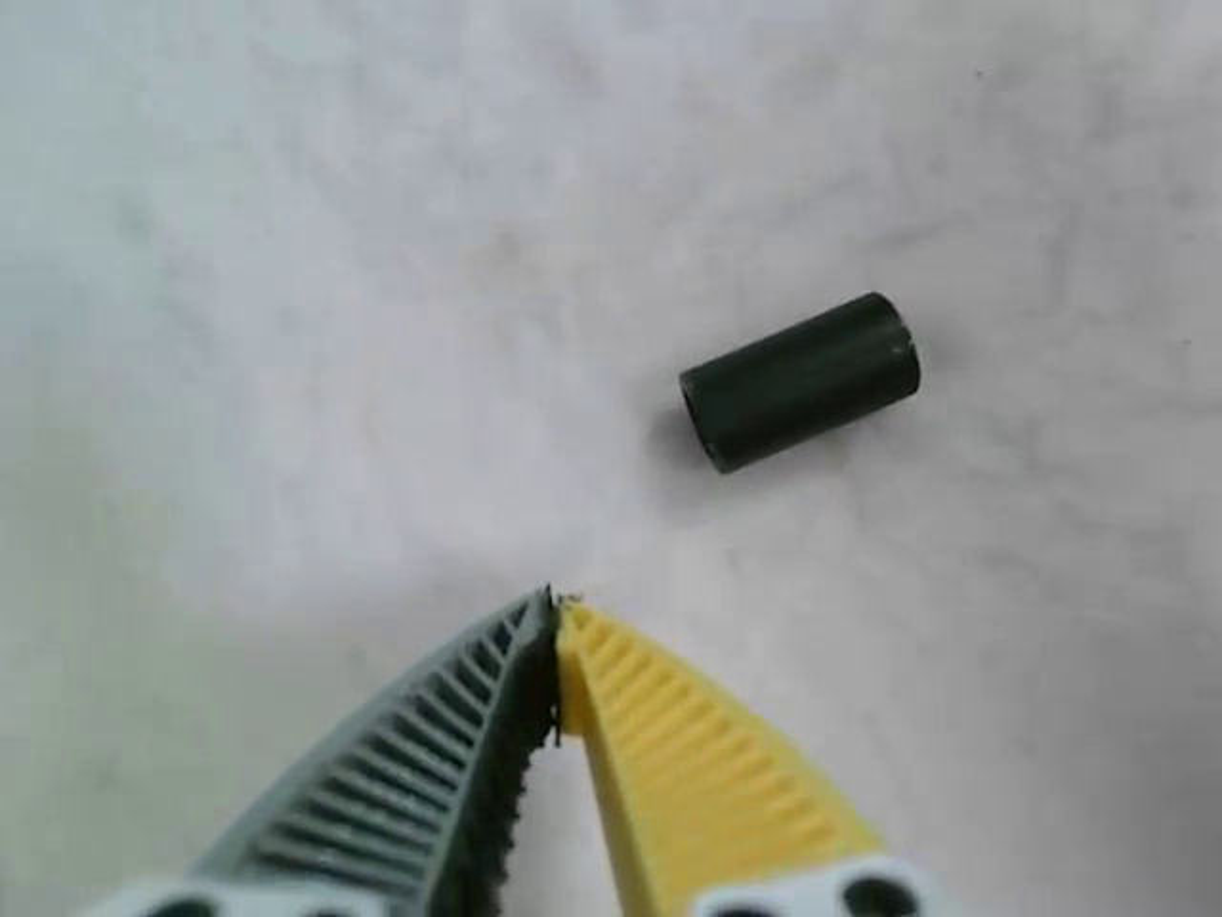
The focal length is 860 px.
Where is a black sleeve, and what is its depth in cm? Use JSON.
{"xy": [802, 381], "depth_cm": 13.3}
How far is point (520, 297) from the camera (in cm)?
15.5
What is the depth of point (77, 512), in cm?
15.5
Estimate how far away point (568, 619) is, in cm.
11.8
